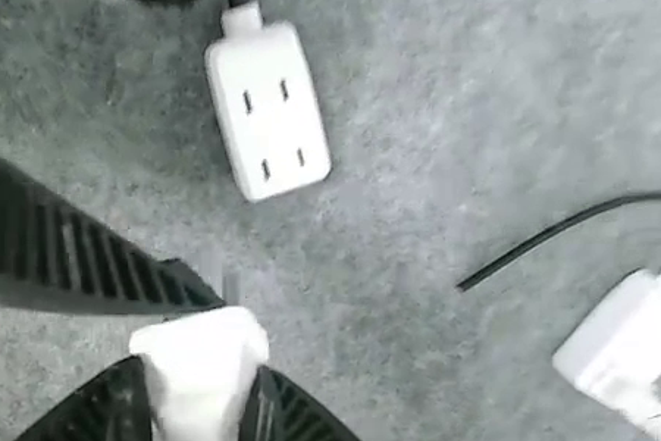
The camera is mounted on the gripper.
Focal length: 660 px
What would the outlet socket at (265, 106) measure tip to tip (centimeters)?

Probably 5.8 centimeters.

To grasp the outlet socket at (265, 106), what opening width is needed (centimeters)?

About 3.1 centimeters.

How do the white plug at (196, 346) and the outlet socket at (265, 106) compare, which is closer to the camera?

Pretty sure it's the white plug.

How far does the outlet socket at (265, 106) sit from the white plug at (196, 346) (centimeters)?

Around 11.2 centimeters, point to point.

